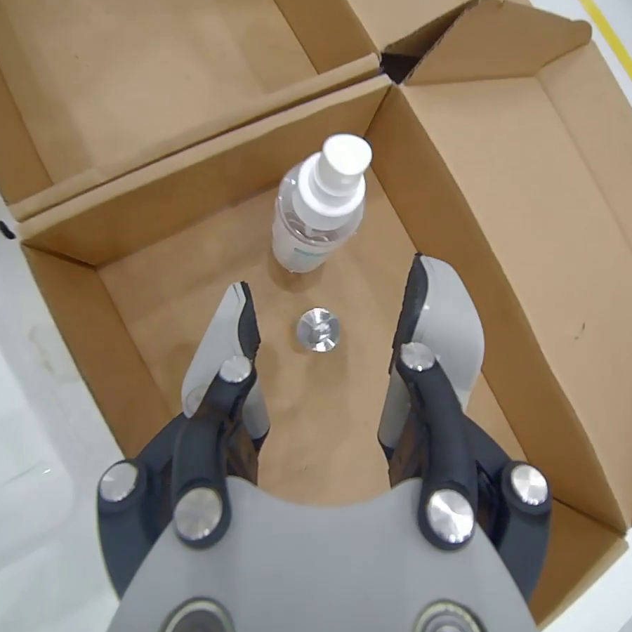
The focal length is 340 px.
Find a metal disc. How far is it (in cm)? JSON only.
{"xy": [319, 332], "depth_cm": 23.4}
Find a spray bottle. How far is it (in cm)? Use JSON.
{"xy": [319, 207], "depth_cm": 12.6}
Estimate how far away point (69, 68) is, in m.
0.221
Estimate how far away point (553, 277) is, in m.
0.218
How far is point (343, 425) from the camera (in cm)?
23.3
